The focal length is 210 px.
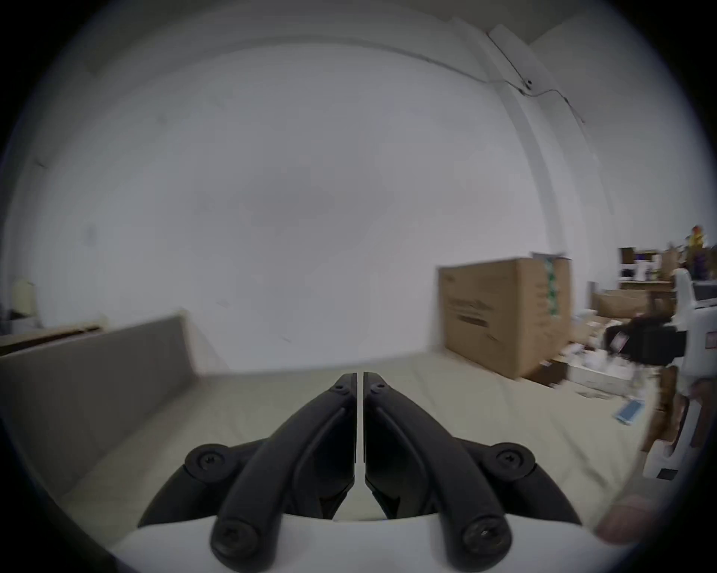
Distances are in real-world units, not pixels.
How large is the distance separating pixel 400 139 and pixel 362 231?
74.7cm

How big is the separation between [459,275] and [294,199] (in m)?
0.988

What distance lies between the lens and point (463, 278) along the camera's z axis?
3.372ft

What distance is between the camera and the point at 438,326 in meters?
1.239

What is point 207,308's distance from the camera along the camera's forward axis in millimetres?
973

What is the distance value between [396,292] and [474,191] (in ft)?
3.247

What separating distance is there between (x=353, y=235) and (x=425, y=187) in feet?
1.947

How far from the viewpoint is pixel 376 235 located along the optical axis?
1.163 metres

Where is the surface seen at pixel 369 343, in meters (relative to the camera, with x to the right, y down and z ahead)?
(0.057, 0.307, 1.147)

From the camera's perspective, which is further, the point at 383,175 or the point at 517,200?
the point at 517,200

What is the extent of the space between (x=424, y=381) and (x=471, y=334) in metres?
0.370

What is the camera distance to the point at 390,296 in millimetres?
1176

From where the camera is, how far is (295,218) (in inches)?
42.21

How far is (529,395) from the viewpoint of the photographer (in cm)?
52.6

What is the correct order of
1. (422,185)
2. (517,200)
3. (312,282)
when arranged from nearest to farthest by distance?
1. (312,282)
2. (422,185)
3. (517,200)

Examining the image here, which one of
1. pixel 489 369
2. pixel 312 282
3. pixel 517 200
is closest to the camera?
pixel 489 369

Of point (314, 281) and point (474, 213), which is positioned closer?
point (314, 281)

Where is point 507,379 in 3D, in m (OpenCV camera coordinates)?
(0.612, 0.381, 0.681)

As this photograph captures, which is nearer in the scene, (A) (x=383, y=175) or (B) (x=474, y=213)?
(A) (x=383, y=175)

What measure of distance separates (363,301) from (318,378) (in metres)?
0.469

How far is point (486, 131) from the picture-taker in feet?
4.578

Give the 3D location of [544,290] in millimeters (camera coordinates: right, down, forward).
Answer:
(783, 14, 671)

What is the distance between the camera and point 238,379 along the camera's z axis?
975 millimetres
